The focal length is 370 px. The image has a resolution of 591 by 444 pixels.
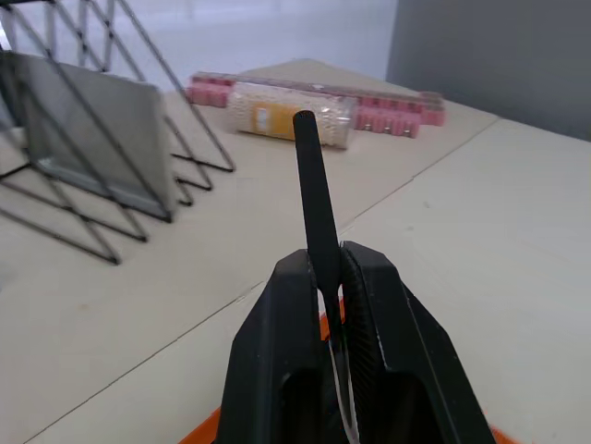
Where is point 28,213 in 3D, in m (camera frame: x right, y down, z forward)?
(-0.233, -0.007, 0.311)

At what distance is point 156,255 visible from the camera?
0.271 metres

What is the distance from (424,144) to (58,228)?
15.37 inches

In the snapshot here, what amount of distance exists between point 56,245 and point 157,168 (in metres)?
0.100

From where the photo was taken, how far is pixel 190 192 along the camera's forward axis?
0.338 metres

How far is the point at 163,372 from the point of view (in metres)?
0.197

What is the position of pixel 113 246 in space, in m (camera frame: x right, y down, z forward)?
(-0.142, 0.019, 0.280)

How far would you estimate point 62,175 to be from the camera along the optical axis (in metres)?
0.334

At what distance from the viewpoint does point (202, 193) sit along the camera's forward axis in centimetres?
33.7

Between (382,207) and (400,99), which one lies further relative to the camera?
(400,99)

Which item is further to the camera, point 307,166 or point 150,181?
point 150,181

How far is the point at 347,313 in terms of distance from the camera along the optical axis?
81 mm

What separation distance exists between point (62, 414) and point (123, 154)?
0.181 meters

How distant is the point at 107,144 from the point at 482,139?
418mm

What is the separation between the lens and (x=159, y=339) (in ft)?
0.703

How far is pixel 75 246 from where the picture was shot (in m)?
0.277

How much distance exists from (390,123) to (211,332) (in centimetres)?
34.2

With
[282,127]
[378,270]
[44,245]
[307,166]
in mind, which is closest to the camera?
[378,270]

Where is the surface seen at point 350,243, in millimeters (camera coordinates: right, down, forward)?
(14, 6, 92)

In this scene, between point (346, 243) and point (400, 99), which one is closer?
point (346, 243)

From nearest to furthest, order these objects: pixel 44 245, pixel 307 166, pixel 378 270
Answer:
pixel 378 270, pixel 307 166, pixel 44 245

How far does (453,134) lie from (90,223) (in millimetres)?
419

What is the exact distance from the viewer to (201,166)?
0.381 meters
